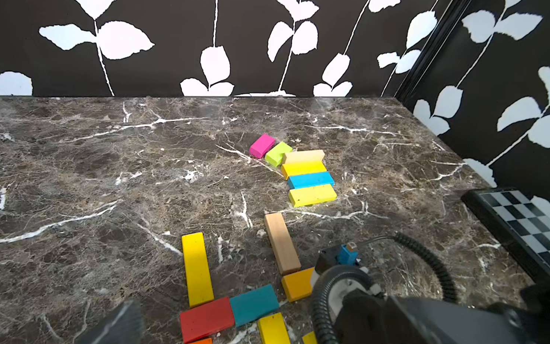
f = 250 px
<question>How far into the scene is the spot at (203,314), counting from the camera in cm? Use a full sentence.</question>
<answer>The image puts the spot at (203,314) at a depth of 29.2 cm.</answer>
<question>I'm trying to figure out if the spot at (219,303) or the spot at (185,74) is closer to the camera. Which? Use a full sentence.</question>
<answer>Between the spot at (219,303) and the spot at (185,74), the lens is nearest to the spot at (219,303).</answer>
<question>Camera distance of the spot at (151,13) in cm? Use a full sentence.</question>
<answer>From where the picture was taken, the spot at (151,13) is about 48.8 cm away.</answer>
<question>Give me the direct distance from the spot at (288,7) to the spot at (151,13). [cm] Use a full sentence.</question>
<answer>A straight line from the spot at (288,7) to the spot at (151,13) would be 30.3 cm long.</answer>
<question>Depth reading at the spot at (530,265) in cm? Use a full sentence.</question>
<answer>The range from the camera to the spot at (530,265) is 48.2 cm.</answer>
